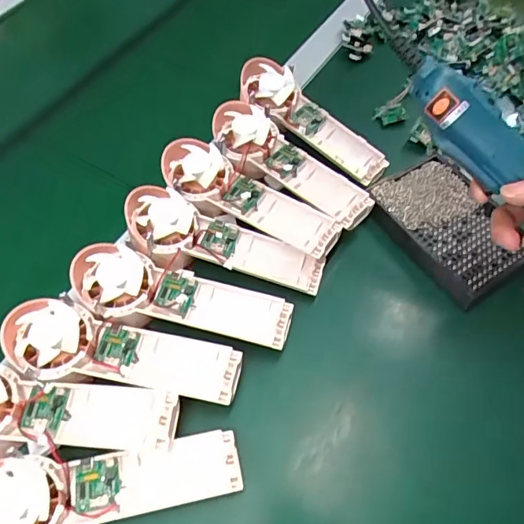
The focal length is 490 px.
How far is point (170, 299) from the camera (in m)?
0.39
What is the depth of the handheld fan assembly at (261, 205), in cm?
44.9
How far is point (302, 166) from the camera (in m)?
0.45
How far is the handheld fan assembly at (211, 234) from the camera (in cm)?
43.2
